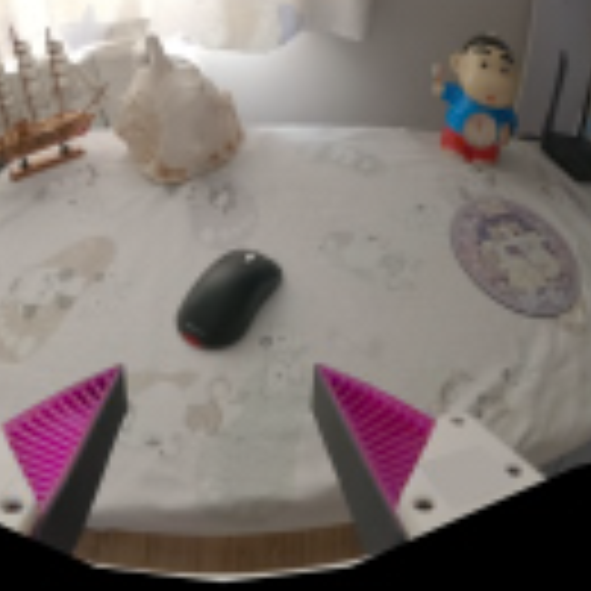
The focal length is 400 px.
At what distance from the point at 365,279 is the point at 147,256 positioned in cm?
24.5

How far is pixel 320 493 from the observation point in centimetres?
28.6

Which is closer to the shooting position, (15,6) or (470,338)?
(470,338)

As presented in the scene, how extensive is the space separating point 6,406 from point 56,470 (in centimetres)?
28.1

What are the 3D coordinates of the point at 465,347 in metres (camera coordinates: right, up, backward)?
(0.179, -0.060, -0.387)

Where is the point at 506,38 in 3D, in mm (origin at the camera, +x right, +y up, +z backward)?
(572, 587, -731)

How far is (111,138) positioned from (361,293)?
1.602 ft

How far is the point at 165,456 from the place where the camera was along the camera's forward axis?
28.8cm

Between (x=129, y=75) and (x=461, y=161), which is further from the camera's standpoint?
(x=129, y=75)

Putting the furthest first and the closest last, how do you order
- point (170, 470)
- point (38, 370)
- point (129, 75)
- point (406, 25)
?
point (406, 25)
point (129, 75)
point (38, 370)
point (170, 470)

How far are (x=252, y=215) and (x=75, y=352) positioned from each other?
0.270 metres

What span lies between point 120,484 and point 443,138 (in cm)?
69.9

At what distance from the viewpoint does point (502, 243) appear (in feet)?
1.626

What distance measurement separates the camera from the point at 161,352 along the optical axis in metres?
0.350

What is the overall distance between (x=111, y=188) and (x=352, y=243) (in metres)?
0.334

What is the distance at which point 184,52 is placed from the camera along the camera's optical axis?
0.684 m

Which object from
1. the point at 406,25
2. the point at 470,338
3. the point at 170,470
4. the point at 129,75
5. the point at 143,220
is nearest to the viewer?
the point at 170,470

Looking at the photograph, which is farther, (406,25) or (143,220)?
(406,25)

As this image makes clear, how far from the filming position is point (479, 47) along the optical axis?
1.603ft

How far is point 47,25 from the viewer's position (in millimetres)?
535

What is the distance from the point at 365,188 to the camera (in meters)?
0.551

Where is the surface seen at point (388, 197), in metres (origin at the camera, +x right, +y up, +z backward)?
(0.134, 0.132, -0.540)

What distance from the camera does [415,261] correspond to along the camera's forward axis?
46.3 cm
